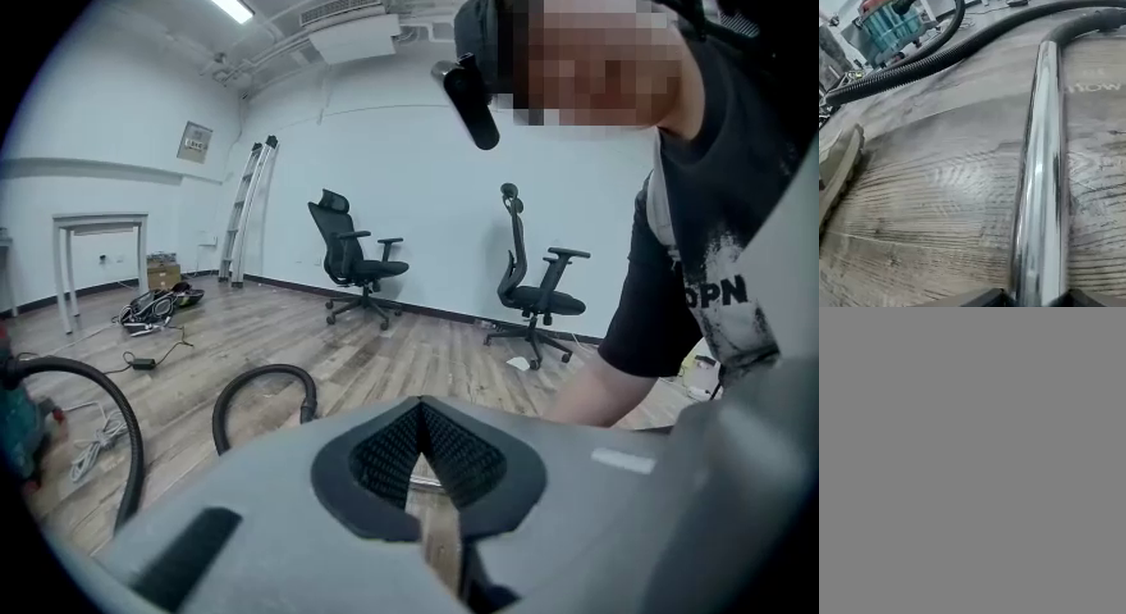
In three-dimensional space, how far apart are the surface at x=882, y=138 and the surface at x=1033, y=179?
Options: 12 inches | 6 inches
12 inches

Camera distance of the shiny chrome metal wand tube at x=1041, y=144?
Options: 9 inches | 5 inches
5 inches

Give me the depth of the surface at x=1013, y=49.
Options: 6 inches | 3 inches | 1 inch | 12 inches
12 inches

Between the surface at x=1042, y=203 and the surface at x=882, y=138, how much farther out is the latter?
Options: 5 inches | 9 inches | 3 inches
9 inches

